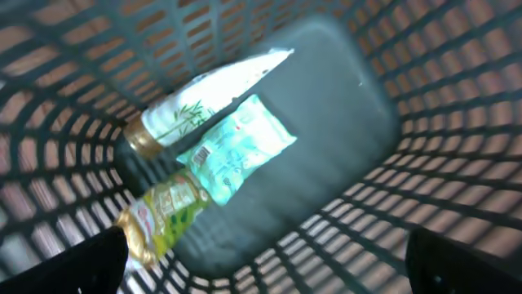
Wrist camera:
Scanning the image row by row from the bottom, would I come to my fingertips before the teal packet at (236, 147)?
Yes.
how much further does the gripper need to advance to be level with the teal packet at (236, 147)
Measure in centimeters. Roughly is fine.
About 23 cm, forward only.
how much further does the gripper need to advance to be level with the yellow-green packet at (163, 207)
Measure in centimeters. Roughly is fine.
About 13 cm, forward only.
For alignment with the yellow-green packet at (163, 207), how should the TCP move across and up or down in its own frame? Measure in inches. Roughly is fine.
The in-plane displacement from the gripper axis to the yellow-green packet at (163, 207) amounts to 4 in left and 4 in down.
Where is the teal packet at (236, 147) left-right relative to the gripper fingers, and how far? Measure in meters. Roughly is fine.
Just about 0.03 m left.
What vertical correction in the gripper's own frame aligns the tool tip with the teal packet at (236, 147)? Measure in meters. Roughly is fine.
The TCP, moving up or down in gripper coordinates to center on the teal packet at (236, 147), needs to go 0.07 m down.
